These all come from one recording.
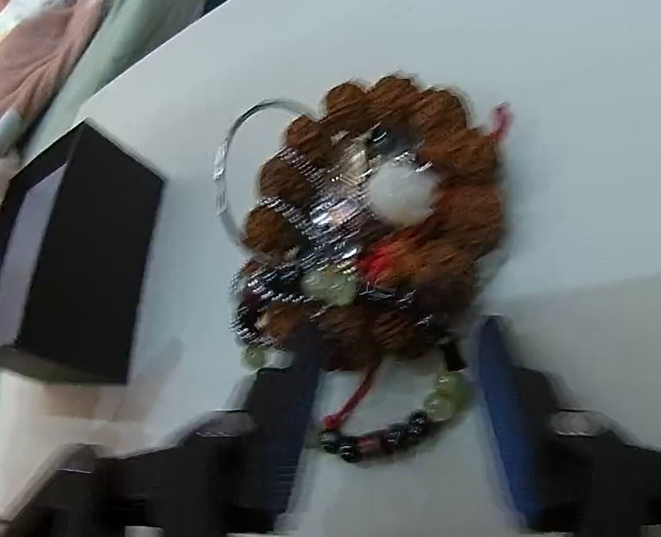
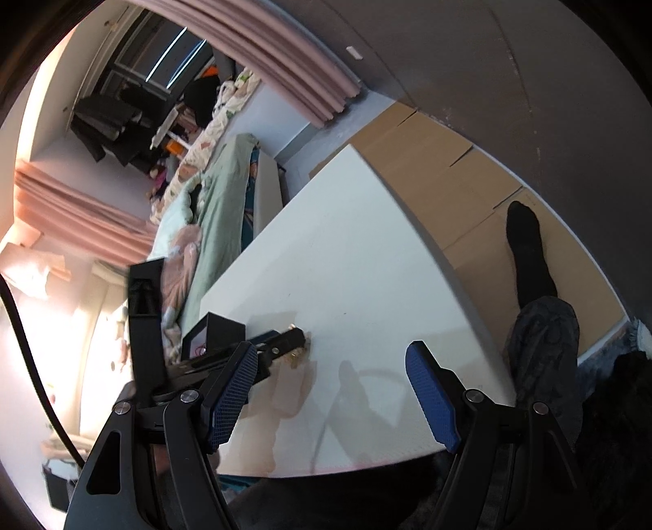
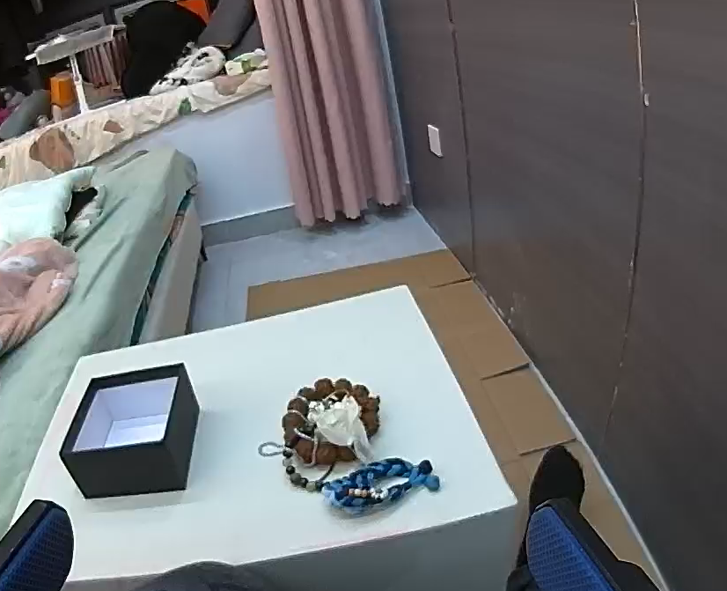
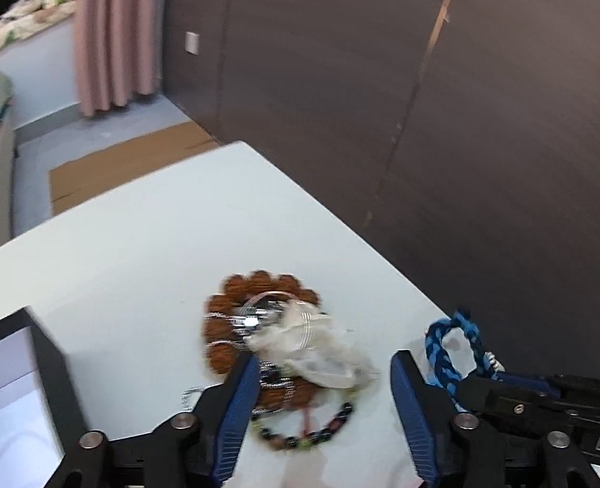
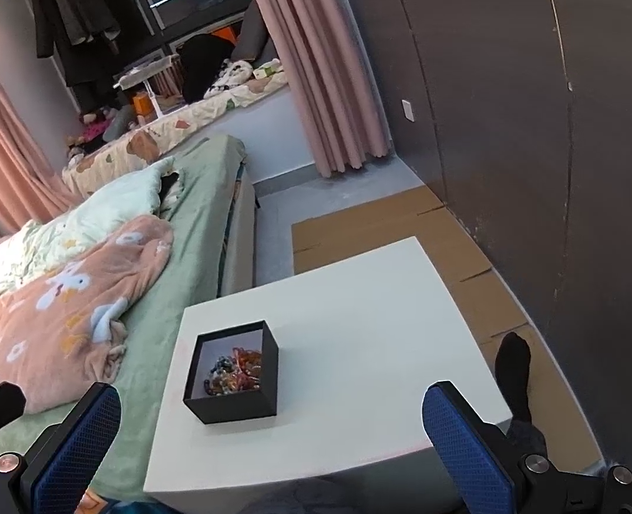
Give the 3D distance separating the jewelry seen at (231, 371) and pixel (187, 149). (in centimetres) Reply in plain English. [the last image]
The Euclidean distance from the jewelry seen at (231, 371) to pixel (187, 149) measures 156.6 centimeters.
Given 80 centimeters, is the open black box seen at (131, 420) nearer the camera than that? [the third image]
Yes
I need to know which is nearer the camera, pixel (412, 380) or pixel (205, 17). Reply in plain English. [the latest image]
In the comparison between pixel (412, 380) and pixel (205, 17), the closer to the camera is pixel (412, 380).
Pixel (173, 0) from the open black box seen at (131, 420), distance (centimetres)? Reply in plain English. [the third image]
Between pixel (173, 0) and the open black box seen at (131, 420), the distance is 258.8 centimeters.
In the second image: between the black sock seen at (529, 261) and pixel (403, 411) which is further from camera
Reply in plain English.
Between the black sock seen at (529, 261) and pixel (403, 411), the more distant from the lens is the black sock seen at (529, 261).
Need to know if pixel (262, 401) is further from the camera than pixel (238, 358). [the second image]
Yes
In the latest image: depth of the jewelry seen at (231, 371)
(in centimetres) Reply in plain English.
From the lens, the jewelry seen at (231, 371) is about 45.7 centimeters away.
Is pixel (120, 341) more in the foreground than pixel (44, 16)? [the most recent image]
Yes
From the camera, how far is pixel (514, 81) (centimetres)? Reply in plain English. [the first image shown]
Pixel (514, 81) appears at a camera distance of 14.8 centimeters.
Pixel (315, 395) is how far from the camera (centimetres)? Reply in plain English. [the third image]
The distance between the lens and pixel (315, 395) is 49.3 centimeters.
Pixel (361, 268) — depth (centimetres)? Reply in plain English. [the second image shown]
The camera sees pixel (361, 268) at a depth of 22.7 centimeters.
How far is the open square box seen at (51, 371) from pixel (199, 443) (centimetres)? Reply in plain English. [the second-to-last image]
A string stretched from the open square box seen at (51, 371) to pixel (199, 443) would measure 13.2 centimeters.
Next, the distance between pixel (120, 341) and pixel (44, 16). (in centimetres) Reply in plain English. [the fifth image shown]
The straight-line distance between pixel (120, 341) and pixel (44, 16) is 229.4 centimeters.
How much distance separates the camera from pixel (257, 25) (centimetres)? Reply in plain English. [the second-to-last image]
Pixel (257, 25) is at a depth of 79.1 centimeters.
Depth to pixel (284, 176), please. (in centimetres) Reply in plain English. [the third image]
The image puts pixel (284, 176) at a depth of 208.1 centimeters.
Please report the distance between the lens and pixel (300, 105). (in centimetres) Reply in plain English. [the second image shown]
Measured from the camera, pixel (300, 105) is 127.4 centimeters away.
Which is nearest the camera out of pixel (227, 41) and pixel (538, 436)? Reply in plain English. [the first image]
In the depth comparison of pixel (227, 41) and pixel (538, 436), the closer one is pixel (538, 436).
